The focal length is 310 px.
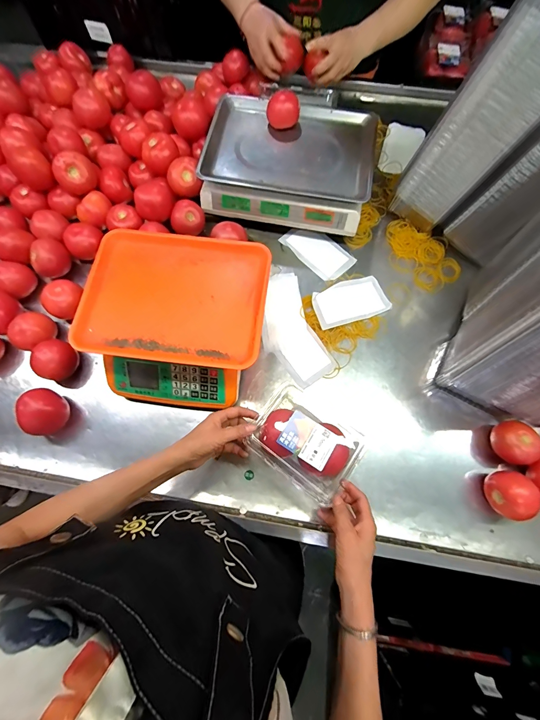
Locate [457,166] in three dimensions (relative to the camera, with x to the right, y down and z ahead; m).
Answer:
(0.330, -0.340, 0.549)

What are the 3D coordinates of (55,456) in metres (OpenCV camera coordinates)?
(-0.381, 0.172, 0.555)

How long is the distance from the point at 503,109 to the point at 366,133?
280 millimetres

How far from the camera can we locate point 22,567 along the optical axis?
0.726ft

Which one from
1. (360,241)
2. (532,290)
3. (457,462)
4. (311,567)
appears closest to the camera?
(532,290)

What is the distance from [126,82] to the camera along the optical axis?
2.387 feet

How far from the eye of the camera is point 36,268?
2.062 feet

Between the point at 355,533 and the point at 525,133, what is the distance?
2.081 ft

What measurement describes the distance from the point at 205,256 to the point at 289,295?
18.9cm

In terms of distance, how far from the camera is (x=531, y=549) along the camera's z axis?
0.510 m

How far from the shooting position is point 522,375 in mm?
446

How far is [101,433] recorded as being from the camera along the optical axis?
57.8cm

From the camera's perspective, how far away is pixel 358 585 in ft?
1.286

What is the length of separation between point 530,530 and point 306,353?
0.473 meters

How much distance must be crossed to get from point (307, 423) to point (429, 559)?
0.283 metres

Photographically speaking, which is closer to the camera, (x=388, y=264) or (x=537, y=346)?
(x=537, y=346)

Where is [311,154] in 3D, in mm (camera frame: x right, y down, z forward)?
(87, -434, 659)

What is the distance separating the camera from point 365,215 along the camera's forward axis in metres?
0.714

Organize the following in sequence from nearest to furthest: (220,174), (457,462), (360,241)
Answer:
(457,462), (220,174), (360,241)

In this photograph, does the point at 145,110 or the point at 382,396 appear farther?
the point at 145,110

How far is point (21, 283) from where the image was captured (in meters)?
0.637

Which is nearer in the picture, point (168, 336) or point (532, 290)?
point (532, 290)

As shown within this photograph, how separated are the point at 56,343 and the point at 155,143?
1.502 ft
